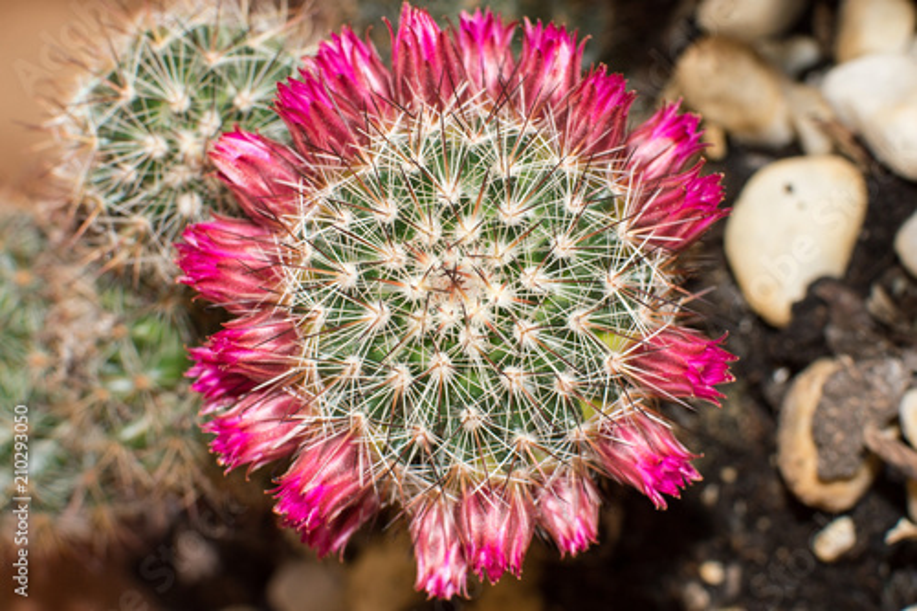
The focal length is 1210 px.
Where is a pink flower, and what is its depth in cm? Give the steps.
Location: (327, 492)
Endpoints: (316, 551), (343, 433)
Span in the image = √((343 - 316)² + (551 - 433)²) = 121 px
Actual span ≈ 1.6 cm
Distance = focal length · actual span / span in the image = 1210 · 1.6 / 121 = 16.0 cm
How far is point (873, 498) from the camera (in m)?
0.199
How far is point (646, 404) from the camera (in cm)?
16.3
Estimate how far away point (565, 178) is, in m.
0.158
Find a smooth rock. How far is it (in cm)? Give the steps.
Location: (795, 230)
Endpoints: (749, 303), (839, 158)
Span in the image = √((839 - 749)² + (303 - 158)²) = 171 px
Actual span ≈ 2.9 cm
Distance = focal length · actual span / span in the image = 1210 · 2.9 / 171 = 20.5 cm
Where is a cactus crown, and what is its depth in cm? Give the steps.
Location: (466, 296)
Endpoints: (466, 109), (466, 476)
Span in the image = 476 - 109 = 367 px
Actual span ≈ 4.7 cm
Distance = focal length · actual span / span in the image = 1210 · 4.7 / 367 = 15.5 cm
